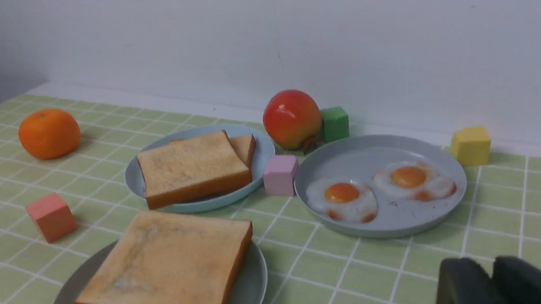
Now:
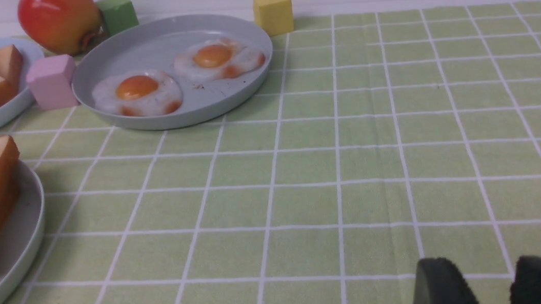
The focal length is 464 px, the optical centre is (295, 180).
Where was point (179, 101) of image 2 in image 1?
[374, 214]
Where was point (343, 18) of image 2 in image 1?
[538, 161]
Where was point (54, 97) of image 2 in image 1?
[278, 187]
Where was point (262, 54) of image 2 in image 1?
[454, 185]
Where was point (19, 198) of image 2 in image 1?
[244, 269]
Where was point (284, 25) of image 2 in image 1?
[479, 160]
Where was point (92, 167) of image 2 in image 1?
[299, 256]
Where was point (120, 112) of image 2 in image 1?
[327, 213]
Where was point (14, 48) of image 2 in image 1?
[252, 137]
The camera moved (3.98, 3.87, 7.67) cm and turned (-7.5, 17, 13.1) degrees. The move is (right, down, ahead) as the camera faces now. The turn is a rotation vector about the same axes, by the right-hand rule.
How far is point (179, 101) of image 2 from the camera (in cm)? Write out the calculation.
Match in image 1: (374, 214)
Lens distortion: small
Without the rotation = (374, 214) rotated by (7.5, -17, -13.1) degrees = (235, 150)
Shift in x = 235 - 179 = 56 px
Pixels from centre = 235 - 295 = -60 px
Depth = (focal length * move right - pixels from centre * move ahead) / shift = (464 * 3.98 - (-60) * 7.67) / 56 = (1846.72 - (-460.2)) / 56 = 2306.92 / 56 = 41.2 cm
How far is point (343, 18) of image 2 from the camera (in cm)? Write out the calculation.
Match in image 1: (538, 161)
Lens distortion: small
Without the rotation = (538, 161) rotated by (7.5, -17, -13.1) degrees = (370, 69)
Shift in y = 69 - 18 = 51 px
Pixels from centre = 69 - 180 = -111 px
Depth = (focal length * move down - pixels from centre * move ahead) / shift = (464 * 3.87 - (-111) * 7.67) / 51 = (1795.68 - (-851.37)) / 51 = 2647.05 / 51 = 51.9 cm
